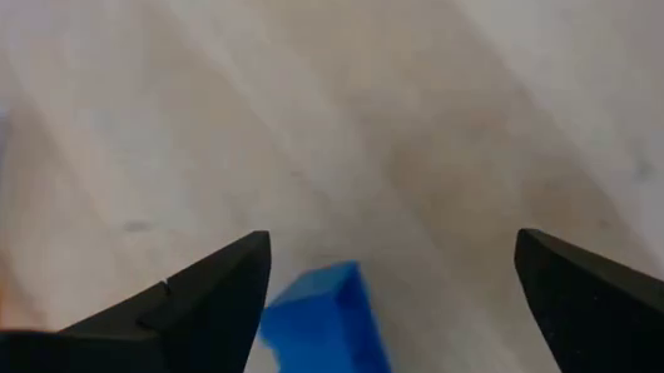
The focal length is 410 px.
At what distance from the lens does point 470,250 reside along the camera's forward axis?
0.12 m

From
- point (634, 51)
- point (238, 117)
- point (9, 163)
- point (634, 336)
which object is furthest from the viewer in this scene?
point (9, 163)

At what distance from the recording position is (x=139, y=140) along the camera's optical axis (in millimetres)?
142

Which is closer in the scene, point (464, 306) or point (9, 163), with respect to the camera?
point (464, 306)

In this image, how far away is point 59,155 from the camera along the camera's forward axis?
0.15 meters

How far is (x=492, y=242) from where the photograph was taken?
0.377ft

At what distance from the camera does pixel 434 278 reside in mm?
120

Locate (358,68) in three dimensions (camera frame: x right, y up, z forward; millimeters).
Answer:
(8, 36, 121)

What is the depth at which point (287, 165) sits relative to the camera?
129 millimetres

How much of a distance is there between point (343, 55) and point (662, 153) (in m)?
0.09

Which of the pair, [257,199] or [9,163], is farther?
[9,163]

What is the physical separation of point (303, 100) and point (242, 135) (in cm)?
2.4

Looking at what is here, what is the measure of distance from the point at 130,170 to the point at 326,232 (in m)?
0.07

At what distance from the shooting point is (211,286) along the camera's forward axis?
0.242ft

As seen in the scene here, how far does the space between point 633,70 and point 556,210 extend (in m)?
0.04

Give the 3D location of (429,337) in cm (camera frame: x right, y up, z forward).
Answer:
(3.0, -4.6, 12.2)

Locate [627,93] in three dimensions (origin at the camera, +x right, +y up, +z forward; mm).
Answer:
(79, 25, 103)

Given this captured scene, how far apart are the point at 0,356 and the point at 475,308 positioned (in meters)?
0.11

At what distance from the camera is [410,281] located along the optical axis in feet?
0.40

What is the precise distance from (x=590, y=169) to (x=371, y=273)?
0.07 m

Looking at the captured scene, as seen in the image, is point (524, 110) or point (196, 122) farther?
point (196, 122)

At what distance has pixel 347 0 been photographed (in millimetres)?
120

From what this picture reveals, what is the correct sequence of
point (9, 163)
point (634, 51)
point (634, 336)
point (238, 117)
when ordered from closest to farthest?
point (634, 336), point (634, 51), point (238, 117), point (9, 163)
